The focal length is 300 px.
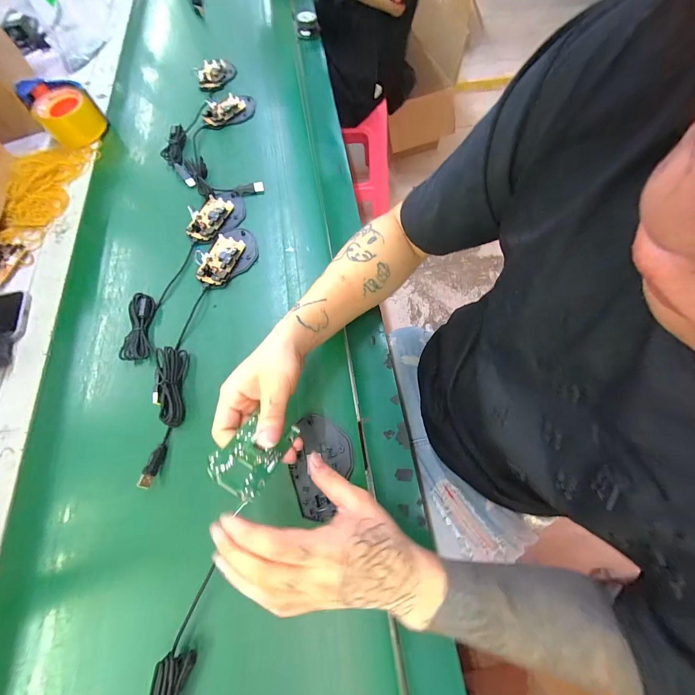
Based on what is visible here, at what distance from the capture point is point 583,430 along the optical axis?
0.251m

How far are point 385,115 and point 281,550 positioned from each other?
1.297 metres

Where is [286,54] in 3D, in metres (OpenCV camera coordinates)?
(-0.221, -1.068, 1.109)

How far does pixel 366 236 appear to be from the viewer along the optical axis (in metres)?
0.364

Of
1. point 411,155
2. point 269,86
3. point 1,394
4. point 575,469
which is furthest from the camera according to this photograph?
point 411,155

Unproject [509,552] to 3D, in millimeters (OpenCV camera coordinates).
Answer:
(240, 305, 451)

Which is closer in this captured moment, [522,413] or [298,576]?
[298,576]

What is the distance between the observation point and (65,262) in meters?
0.486

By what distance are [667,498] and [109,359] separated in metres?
0.576

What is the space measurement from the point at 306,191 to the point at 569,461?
520 millimetres

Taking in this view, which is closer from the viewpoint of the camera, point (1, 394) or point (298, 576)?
point (298, 576)

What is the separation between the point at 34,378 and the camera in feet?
1.336

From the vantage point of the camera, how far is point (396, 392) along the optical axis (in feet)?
1.233

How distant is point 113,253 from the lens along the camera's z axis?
483 millimetres

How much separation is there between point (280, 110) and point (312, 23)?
24.5 cm

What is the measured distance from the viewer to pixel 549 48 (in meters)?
0.196

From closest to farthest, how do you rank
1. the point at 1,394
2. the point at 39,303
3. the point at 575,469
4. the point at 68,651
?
the point at 575,469 → the point at 68,651 → the point at 1,394 → the point at 39,303

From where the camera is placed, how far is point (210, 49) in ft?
3.495

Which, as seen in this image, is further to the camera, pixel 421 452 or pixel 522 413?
pixel 421 452

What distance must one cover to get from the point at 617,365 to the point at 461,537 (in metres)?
0.377

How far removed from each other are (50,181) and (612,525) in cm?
91.6

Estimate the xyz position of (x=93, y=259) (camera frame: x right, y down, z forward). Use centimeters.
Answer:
(-56.2, -19.4, 67.2)

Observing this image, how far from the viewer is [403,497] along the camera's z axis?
0.334 m
